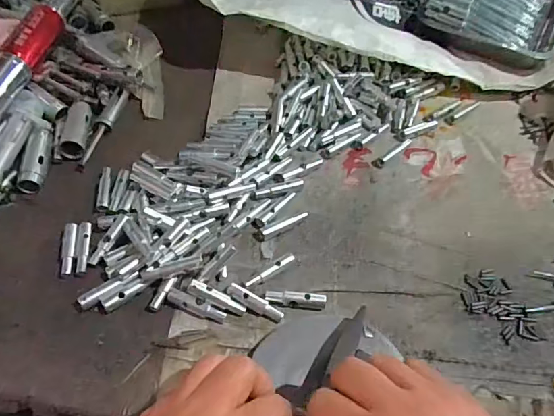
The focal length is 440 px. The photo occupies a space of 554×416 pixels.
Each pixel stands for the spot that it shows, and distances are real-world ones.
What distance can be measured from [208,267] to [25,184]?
0.660 ft

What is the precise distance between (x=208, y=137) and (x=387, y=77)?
0.779 feet

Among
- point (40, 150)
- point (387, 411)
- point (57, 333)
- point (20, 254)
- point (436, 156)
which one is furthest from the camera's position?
point (436, 156)

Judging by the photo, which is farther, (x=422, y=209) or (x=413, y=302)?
(x=422, y=209)

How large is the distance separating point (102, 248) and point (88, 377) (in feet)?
0.356

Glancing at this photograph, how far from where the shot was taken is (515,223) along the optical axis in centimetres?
45.1

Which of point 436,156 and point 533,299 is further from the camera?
point 436,156

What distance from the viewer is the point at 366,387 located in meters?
0.247

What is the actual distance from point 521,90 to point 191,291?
1.577 feet

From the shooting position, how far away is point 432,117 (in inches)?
20.93

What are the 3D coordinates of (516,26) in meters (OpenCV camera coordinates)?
(0.330, -0.250, 0.619)

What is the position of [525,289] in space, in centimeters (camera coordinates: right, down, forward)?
(22.1, 7.2, 39.9)

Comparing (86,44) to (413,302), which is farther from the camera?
(86,44)

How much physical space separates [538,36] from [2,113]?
2.407ft

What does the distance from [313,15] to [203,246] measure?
12.75 inches

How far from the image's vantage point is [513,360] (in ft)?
1.175

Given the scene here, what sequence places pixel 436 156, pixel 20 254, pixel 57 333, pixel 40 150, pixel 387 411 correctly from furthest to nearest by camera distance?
pixel 436 156
pixel 40 150
pixel 20 254
pixel 57 333
pixel 387 411

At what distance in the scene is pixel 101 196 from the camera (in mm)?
412

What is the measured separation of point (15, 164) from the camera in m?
0.417

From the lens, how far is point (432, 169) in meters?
0.488

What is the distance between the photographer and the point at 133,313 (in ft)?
1.158

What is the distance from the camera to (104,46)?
0.540 metres

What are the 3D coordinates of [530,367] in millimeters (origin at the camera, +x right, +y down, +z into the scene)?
(200, 126, 355)
